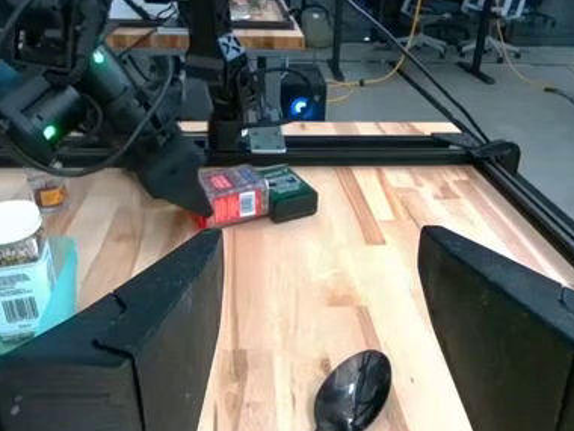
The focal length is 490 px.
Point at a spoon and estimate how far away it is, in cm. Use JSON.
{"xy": [354, 392], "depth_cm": 34.5}
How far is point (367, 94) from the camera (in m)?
3.755
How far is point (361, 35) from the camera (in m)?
4.983
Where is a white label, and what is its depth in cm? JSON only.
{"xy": [18, 285], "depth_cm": 36.6}
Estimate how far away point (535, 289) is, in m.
0.075
